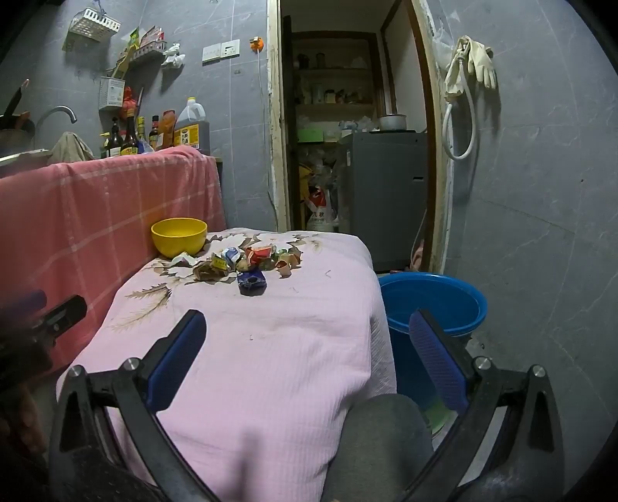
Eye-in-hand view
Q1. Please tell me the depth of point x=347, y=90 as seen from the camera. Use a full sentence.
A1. Seen from the camera, point x=347, y=90 lies at a depth of 1861 mm.

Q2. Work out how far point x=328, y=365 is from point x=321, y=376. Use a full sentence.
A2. Measured point to point, point x=328, y=365 and point x=321, y=376 are 20 mm apart.

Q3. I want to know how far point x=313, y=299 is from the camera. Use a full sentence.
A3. Point x=313, y=299 is at a depth of 316 mm.

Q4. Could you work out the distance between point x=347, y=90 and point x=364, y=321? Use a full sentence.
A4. Taking depth into account, point x=347, y=90 and point x=364, y=321 are 2236 mm apart.

